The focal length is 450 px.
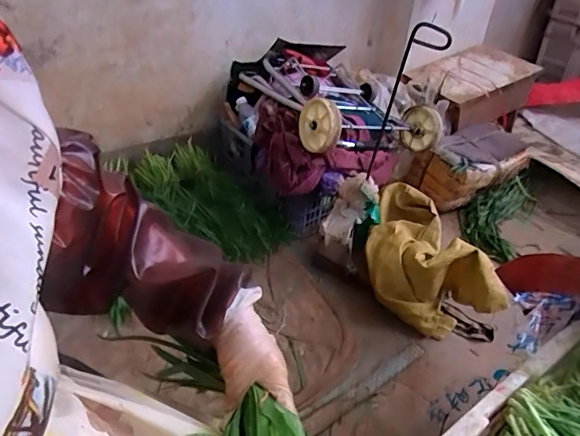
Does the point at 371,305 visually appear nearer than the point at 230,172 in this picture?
Yes

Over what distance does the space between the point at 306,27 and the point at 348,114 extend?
39.7cm

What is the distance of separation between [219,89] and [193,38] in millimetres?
171

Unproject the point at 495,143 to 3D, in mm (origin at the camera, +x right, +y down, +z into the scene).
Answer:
(701, -255, 1538)

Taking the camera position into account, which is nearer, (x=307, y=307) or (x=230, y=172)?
(x=307, y=307)

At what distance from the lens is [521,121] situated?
197.1 centimetres

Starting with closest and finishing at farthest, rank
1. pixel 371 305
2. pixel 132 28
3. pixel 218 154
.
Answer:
pixel 371 305 < pixel 132 28 < pixel 218 154

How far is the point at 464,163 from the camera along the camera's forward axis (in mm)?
1381

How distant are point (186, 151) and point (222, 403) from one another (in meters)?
1.144

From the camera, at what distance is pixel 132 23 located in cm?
126.1

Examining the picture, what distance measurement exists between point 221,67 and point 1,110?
1.320 metres

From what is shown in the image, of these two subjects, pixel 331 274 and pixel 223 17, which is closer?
pixel 331 274

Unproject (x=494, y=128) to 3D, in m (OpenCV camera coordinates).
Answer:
(0.715, -0.311, 1.580)

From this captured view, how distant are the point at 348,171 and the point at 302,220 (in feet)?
0.737

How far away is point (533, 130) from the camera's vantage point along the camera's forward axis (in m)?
1.946

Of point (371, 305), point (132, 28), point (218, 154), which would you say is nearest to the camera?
point (371, 305)

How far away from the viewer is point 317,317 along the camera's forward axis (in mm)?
1124

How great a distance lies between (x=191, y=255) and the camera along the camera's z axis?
43.4 centimetres

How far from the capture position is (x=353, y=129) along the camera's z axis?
1202 millimetres

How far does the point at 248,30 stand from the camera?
1.422 metres

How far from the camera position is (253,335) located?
419mm

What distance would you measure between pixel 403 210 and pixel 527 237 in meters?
0.594

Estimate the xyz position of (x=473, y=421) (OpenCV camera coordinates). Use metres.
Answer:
(0.215, 0.239, 0.530)
